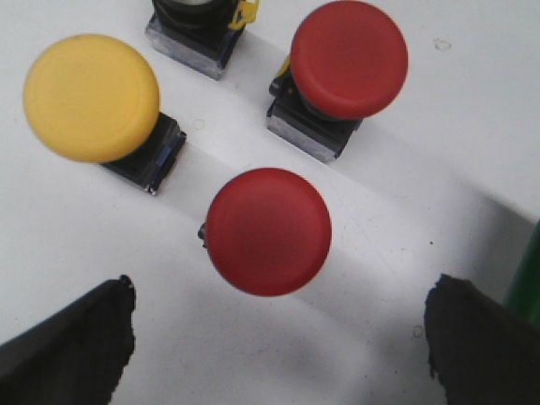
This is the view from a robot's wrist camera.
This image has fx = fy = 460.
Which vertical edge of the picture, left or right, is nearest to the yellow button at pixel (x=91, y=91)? left
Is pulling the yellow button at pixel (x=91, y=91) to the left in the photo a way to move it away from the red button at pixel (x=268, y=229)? yes
